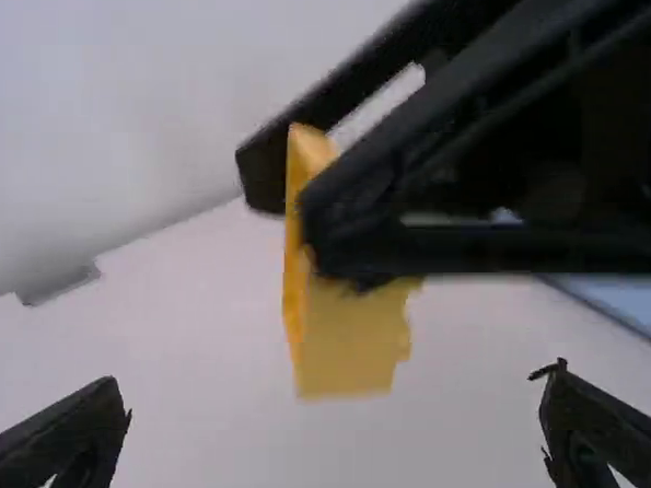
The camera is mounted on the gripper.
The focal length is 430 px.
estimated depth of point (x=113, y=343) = 34.8cm
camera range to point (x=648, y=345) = 39.4cm
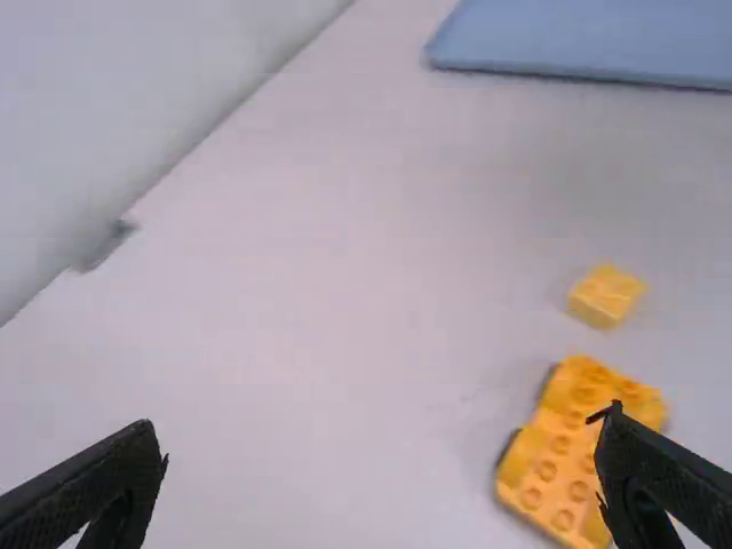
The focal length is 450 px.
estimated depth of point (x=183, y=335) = 33.9cm
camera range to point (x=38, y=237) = 40.5cm
